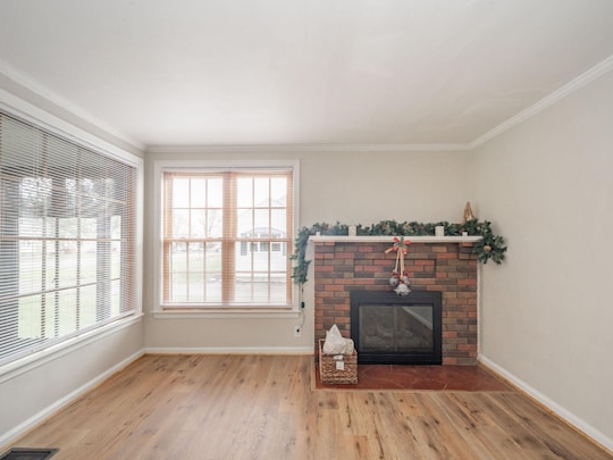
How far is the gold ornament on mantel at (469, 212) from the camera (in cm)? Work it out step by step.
Edge pixels: (468, 201), (468, 222)
Physical span ≈ 25.6 cm
Span in the image = 222 - 201 = 21 px
Focal length ≈ 300 px
Depth = focal length × physical span / span in the image = 300 × 25.6 / 21 = 365.7 cm
